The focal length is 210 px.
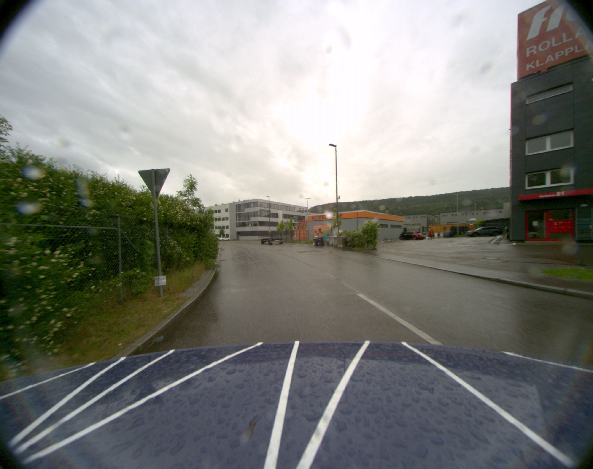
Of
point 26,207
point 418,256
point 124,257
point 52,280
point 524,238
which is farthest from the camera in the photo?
point 524,238

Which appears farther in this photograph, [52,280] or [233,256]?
[233,256]

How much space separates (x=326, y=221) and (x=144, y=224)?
1177 inches

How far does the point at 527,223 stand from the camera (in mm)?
15680

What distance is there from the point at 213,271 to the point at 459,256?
13755 millimetres

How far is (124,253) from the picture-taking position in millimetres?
5266

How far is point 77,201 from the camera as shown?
3930mm

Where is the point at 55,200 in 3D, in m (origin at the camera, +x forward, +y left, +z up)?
(3.86, 4.49, 0.68)

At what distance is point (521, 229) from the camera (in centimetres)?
1571

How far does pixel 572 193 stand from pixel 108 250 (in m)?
24.0

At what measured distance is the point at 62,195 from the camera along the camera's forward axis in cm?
381

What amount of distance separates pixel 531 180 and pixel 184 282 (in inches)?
1117

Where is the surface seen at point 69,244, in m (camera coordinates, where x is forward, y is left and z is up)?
(3.82, 4.18, -0.14)

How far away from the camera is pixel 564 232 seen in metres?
14.5

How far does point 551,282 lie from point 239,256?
16.7 m

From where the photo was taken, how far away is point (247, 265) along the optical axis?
12.3 metres

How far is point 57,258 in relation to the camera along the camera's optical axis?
3.31 meters

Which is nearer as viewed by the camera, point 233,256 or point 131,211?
point 131,211

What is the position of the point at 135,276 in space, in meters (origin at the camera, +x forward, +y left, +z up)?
(5.21, 4.06, -0.99)

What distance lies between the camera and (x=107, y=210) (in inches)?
175

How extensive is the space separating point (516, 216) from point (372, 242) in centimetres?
1076

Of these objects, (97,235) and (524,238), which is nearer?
(97,235)

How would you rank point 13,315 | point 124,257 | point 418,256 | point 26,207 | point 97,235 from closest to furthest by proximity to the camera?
1. point 13,315
2. point 26,207
3. point 97,235
4. point 124,257
5. point 418,256
